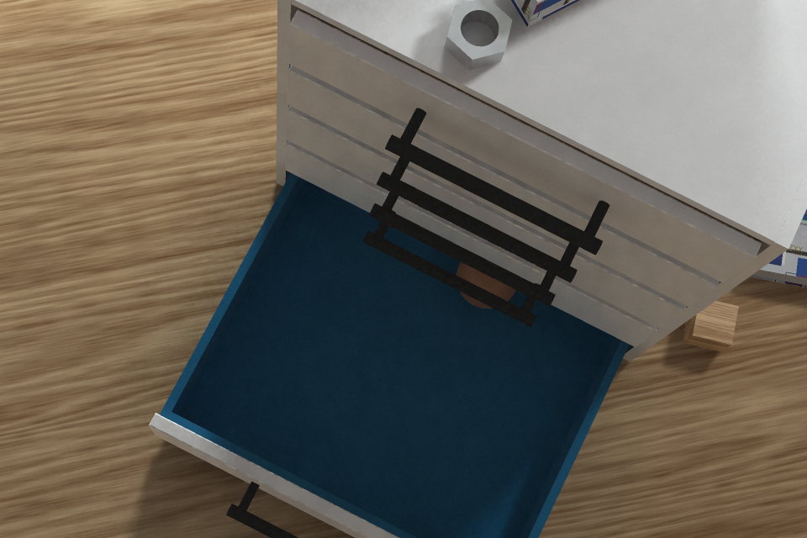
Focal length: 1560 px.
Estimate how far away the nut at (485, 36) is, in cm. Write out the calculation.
Physical span ≈ 3.8 cm
Opposite edges: (449, 27), (506, 42)
Span in pixels = √((506 − 449)² + (42 − 27)²) = 59 px
Depth = focal length × physical span / span in pixels = 1560 × 3.8 / 59 = 100.5 cm
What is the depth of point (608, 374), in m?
1.383
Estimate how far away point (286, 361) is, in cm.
142.4
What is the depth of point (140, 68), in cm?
148.6
